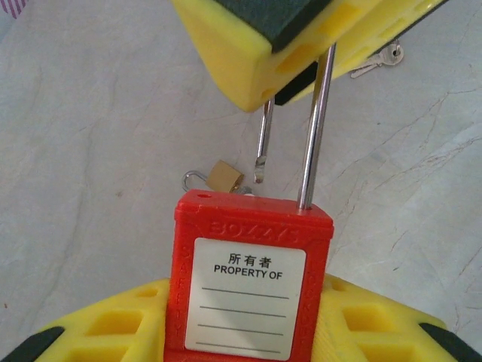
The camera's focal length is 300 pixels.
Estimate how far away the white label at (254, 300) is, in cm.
7.2
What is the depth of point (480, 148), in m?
0.190
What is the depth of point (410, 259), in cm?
19.1
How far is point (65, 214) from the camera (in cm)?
31.1
